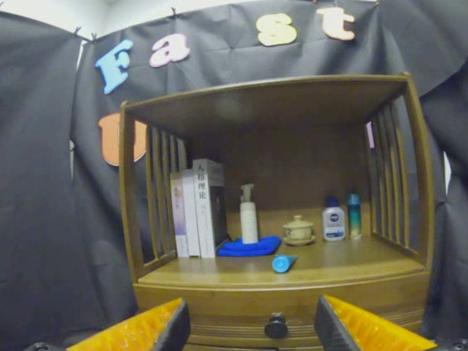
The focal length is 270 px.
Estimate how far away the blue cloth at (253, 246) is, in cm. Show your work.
Actual span ≈ 15.1 cm
Opposite edges: (218, 248), (279, 245)
Apparent span = √((279 - 218)² + (248 - 245)²) = 61 px
Distance = focal length · actual span / apparent span = 270 · 15.1 / 61 = 66.8 cm
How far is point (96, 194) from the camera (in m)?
1.141
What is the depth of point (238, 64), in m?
1.111
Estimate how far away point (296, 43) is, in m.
1.086
